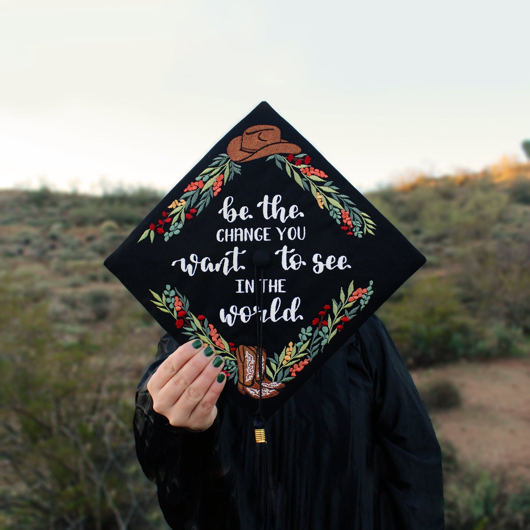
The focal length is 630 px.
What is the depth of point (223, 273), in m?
0.662
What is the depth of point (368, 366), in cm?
75.1
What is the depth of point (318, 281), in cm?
66.5
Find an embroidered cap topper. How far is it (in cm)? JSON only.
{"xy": [264, 258], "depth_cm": 65.7}
